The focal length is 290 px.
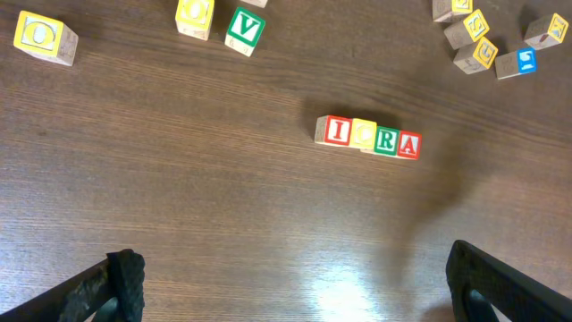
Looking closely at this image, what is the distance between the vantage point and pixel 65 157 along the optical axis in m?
0.272

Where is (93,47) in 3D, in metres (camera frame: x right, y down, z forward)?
(-0.184, -0.108, 0.274)

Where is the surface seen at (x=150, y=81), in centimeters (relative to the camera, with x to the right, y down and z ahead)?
(-13.6, -8.0, 28.9)

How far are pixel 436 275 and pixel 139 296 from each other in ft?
1.344

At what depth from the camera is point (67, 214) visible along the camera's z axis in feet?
0.904

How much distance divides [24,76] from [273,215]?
0.270 metres

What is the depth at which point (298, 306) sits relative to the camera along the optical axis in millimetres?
343

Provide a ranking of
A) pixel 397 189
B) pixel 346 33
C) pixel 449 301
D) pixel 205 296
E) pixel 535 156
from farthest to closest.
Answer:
1. pixel 535 156
2. pixel 449 301
3. pixel 397 189
4. pixel 346 33
5. pixel 205 296

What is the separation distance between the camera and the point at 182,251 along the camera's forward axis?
12.03 inches

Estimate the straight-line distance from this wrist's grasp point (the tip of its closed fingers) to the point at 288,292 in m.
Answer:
0.272

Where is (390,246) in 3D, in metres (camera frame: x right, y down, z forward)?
(0.133, 0.109, 0.372)

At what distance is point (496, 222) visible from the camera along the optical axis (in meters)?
0.416

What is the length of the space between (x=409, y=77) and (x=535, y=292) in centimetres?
34.8

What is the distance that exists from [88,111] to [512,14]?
0.551m

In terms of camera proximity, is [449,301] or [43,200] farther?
[449,301]

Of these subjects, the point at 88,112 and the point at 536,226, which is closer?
the point at 88,112

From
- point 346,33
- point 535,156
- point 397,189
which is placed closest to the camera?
point 346,33

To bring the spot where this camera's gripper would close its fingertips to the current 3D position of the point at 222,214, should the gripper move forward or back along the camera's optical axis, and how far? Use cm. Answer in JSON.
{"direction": "forward", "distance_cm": 21.9}

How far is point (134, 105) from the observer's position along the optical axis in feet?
0.938

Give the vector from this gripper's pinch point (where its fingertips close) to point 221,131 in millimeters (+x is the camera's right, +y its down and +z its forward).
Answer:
(-68, -66, 214)

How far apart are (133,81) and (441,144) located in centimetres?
37.6

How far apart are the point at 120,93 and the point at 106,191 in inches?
3.83

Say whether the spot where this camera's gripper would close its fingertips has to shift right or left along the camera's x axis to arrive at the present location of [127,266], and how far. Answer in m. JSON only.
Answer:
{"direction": "left", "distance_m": 0.046}

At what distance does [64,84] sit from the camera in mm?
269

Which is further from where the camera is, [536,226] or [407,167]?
[536,226]

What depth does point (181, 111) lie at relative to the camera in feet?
0.977

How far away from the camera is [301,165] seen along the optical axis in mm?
335
